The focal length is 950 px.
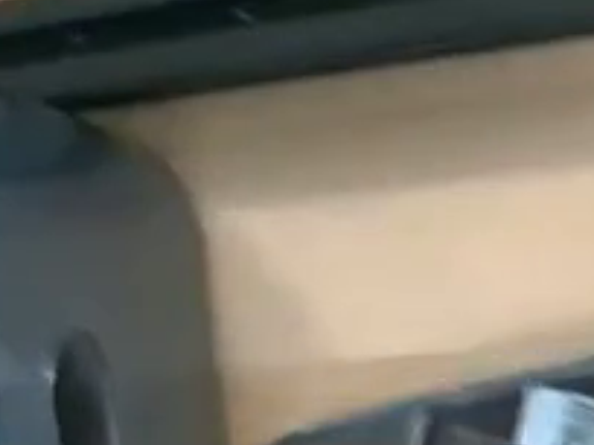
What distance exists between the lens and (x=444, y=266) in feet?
0.57

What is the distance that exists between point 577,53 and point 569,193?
0.94 inches

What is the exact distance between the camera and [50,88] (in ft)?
0.58

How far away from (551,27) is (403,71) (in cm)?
2.9

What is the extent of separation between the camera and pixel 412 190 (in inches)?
6.91

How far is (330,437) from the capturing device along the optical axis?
18.0 centimetres

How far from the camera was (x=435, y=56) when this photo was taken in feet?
0.56

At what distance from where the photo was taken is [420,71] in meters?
0.17

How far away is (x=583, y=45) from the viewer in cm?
16.6

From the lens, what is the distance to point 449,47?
16.6 centimetres

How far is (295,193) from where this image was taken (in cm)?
18.2

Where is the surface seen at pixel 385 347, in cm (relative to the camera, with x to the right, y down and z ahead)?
(1.7, 2.4, 17.7)

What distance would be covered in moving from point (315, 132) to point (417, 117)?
0.02 metres

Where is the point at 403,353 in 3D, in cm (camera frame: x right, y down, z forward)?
(2.0, 2.5, 17.6)

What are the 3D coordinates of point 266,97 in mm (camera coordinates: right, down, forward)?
(-5, -23, 184)
